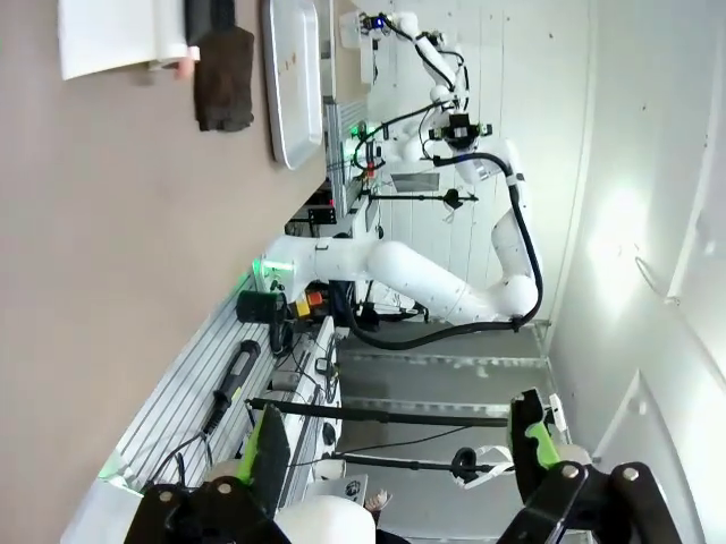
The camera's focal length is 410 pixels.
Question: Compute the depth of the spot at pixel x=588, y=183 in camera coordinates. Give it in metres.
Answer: ~3.349 m

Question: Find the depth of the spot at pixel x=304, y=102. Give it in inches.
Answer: ~35.6 in

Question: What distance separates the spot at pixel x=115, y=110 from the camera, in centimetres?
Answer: ~32.2 cm

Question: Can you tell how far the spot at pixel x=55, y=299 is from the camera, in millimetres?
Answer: ~271 mm

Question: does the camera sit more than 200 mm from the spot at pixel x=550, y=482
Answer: nope

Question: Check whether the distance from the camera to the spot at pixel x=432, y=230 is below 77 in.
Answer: nope

